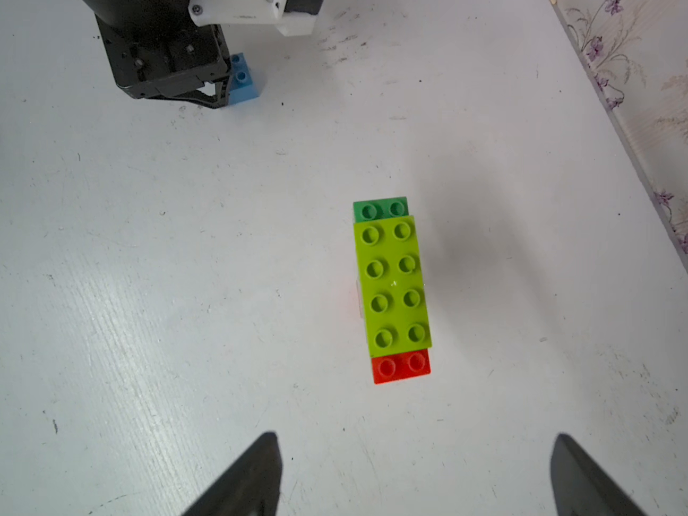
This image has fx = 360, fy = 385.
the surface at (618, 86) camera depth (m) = 0.363
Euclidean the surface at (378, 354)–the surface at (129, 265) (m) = 0.257
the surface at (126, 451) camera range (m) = 0.321
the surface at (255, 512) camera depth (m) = 0.090
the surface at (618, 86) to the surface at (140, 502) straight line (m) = 0.599
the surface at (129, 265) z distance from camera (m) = 0.341
